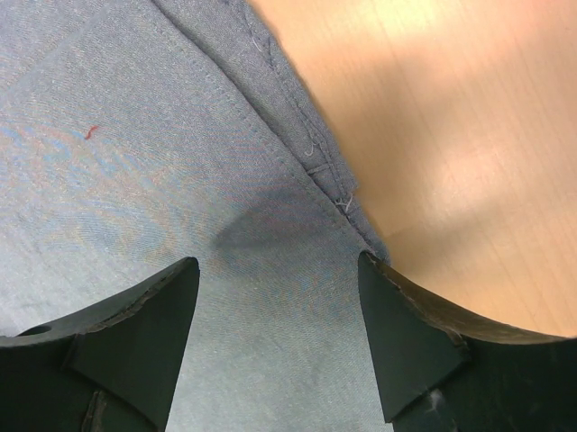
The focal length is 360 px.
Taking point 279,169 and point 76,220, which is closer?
point 279,169

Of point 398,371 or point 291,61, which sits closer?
point 398,371

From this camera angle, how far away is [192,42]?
131 millimetres

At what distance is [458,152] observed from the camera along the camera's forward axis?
127 mm

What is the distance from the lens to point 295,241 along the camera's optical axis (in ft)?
0.500

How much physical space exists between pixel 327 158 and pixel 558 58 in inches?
3.16

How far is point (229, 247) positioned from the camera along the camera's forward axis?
0.160 meters

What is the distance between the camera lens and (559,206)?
127 mm

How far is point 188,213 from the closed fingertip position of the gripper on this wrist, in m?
0.046

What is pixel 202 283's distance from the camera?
170 mm

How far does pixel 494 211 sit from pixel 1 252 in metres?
0.240

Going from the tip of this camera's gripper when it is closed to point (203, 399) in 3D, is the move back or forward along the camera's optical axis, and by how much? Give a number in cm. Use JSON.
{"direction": "forward", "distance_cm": 4.7}

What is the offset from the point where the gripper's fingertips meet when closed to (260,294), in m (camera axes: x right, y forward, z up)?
(-0.009, 0.016, -0.016)

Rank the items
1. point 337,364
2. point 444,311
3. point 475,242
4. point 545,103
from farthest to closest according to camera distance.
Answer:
point 337,364, point 475,242, point 545,103, point 444,311

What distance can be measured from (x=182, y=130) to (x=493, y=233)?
0.129 metres

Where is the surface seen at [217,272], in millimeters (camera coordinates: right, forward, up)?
(-34, 166, -25)

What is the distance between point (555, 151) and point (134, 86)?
0.158 m

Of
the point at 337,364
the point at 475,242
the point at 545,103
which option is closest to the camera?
the point at 545,103

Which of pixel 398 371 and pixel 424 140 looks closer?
pixel 398 371

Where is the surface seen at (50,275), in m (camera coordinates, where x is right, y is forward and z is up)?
(-0.128, 0.189, -0.031)

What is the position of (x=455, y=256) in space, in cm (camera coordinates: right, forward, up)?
(6.6, 14.1, -1.5)

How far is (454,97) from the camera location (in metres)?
0.121

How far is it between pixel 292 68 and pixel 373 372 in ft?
0.453

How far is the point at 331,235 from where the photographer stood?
0.148 metres

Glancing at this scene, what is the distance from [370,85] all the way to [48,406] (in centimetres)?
12.4

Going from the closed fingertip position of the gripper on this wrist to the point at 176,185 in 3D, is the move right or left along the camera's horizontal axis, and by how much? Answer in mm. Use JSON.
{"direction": "left", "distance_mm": 44}

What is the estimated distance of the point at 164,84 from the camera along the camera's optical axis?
0.455 feet
